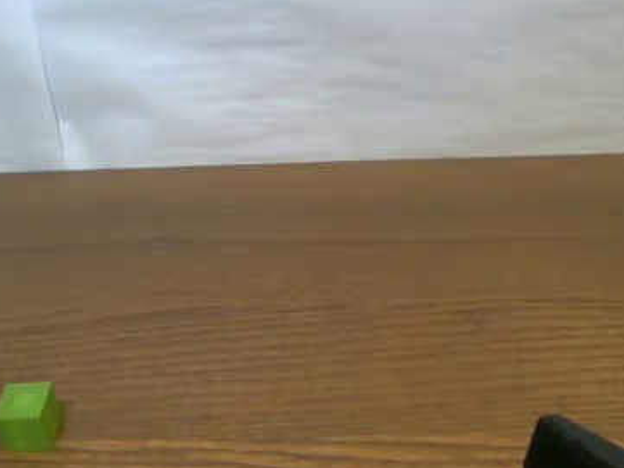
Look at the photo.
How far should you strafe to line up with the green cube? I need it in centimeters. Digits only. Use signs: + is right.
=> -12.3
The green cube: still ahead of the fingertips after they advance 20 centimeters in the direction they face? True or false?
=> false
